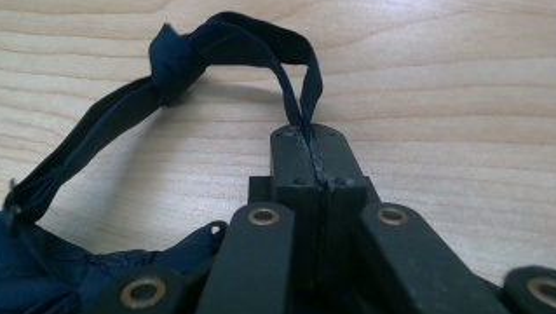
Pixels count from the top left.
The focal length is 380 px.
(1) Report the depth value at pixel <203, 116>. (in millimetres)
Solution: 128 millimetres
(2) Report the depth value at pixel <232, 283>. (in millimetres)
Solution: 56 millimetres
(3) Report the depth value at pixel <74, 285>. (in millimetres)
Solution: 85 millimetres
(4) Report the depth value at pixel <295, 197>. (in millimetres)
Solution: 78 millimetres
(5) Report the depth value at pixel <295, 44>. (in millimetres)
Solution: 104 millimetres
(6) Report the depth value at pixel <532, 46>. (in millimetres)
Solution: 129 millimetres
